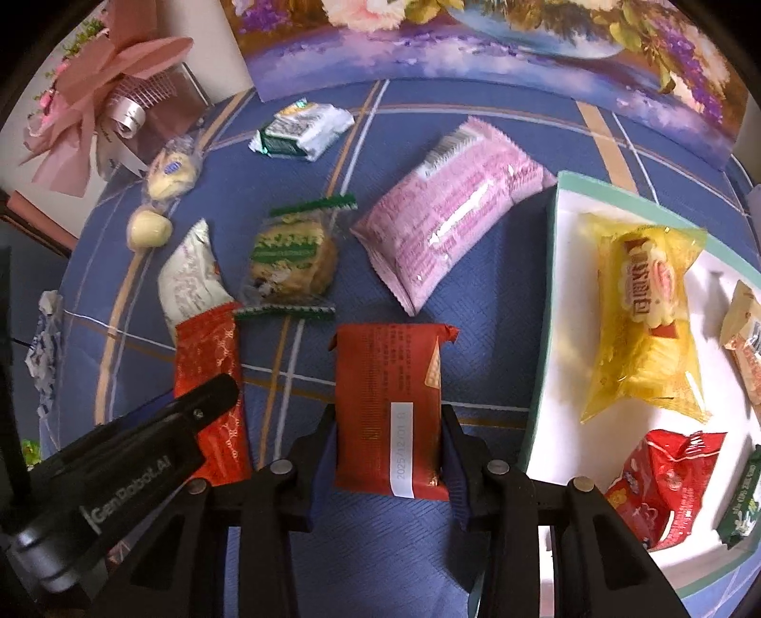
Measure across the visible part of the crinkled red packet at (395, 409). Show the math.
Physical size ~ 3.9 cm
Endpoints: (336, 405), (440, 412)
Size in pixels = sqrt((440 - 336)**2 + (412 - 405)**2) = 104 px
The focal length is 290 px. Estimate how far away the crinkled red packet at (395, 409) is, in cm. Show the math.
Distance from the camera = focal length * physical size / size in pixels = 290 * 3.9 / 104 = 10.9 cm
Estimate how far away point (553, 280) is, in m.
0.106
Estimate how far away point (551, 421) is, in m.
0.117
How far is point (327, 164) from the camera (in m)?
0.189
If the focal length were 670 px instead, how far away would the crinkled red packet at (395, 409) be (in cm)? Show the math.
Distance from the camera = focal length * physical size / size in pixels = 670 * 3.9 / 104 = 25.1 cm
